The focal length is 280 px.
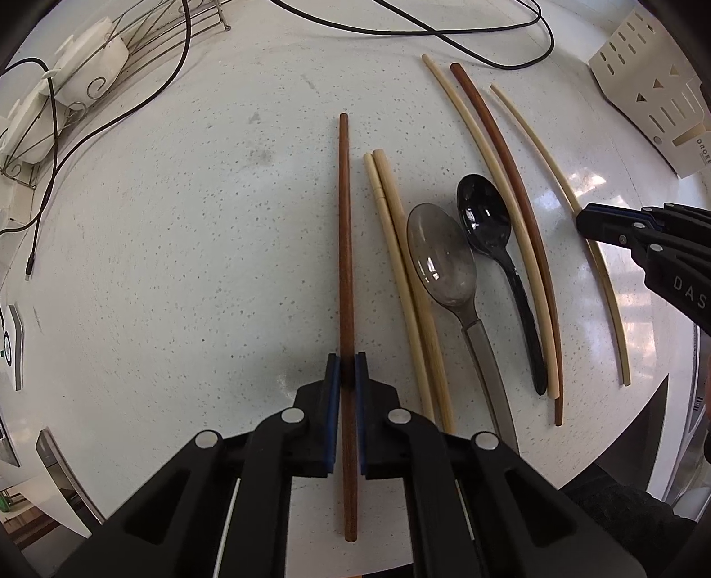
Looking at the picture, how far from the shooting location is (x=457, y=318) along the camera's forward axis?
0.407ft

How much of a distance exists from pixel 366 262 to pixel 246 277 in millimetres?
60

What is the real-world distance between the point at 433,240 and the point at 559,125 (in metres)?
0.16

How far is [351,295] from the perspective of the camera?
13.1 cm

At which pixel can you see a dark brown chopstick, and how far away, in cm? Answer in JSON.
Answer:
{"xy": [345, 242], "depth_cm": 13.2}

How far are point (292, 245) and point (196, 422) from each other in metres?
0.11

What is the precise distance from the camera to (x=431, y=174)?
137 mm

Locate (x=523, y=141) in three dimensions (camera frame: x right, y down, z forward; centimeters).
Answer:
(11.1, -9.9, 13.9)

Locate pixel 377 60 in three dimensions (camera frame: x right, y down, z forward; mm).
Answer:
(16, -160, 144)

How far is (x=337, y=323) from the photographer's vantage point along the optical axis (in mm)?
131

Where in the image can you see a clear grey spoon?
[439,261]

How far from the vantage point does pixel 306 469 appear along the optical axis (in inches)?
2.42

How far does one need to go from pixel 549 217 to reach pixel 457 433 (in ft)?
0.45

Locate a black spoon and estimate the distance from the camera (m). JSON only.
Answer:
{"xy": [488, 216], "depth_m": 0.123}

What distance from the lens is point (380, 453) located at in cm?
6.4

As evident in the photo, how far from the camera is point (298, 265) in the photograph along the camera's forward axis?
133mm

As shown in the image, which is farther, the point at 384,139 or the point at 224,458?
the point at 384,139

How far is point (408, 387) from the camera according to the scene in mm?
129

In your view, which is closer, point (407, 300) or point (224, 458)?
point (224, 458)
